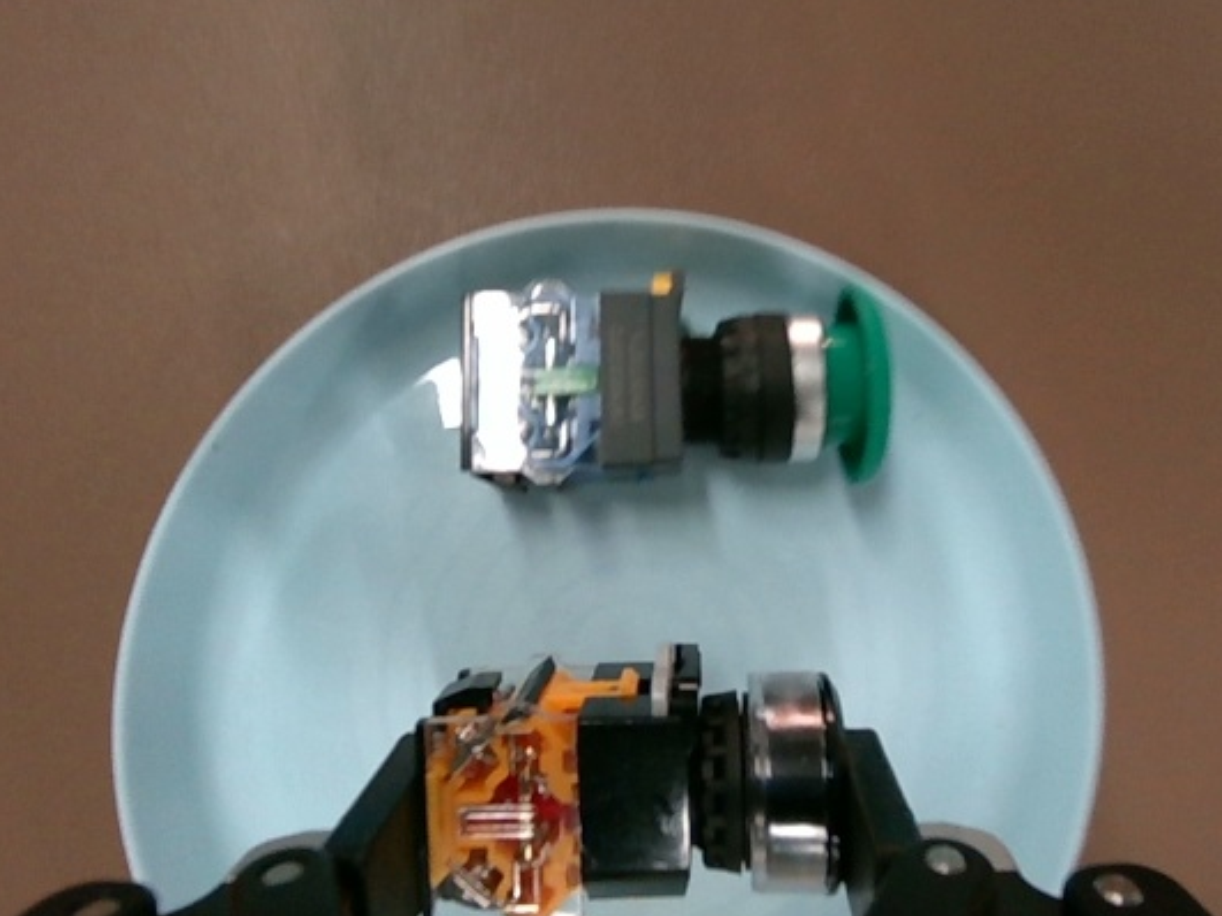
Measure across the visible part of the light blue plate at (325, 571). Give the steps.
Physical span ≈ 17.7 cm
Opposite edges: (144, 565), (1079, 545)
Apparent span = √((1079 - 144)² + (565 - 545)²) = 935 px
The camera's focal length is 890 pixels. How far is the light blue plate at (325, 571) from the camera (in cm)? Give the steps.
Depth = focal length × physical span / apparent span = 890 × 17.7 / 935 = 16.8 cm
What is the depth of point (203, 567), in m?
0.17
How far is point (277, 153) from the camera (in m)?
0.19
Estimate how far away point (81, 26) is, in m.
0.19
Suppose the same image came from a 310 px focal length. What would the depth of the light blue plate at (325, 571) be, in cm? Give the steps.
Depth = focal length × physical span / apparent span = 310 × 17.7 / 935 = 5.9 cm
